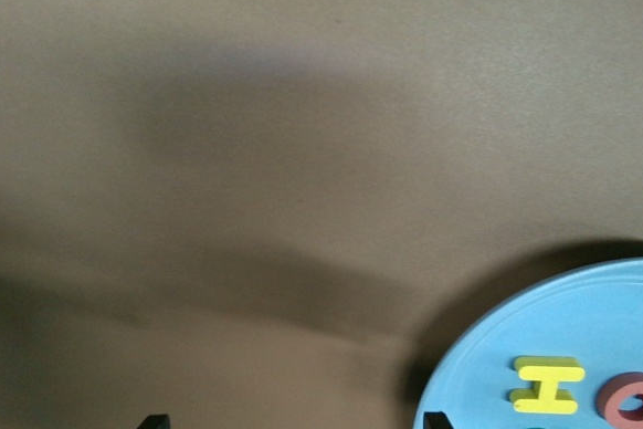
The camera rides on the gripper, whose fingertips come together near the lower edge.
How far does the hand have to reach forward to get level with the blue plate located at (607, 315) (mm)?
42 mm ahead.
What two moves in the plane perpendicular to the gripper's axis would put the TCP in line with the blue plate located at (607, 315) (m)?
The gripper should go 0.146 m to the right and 0.030 m up.
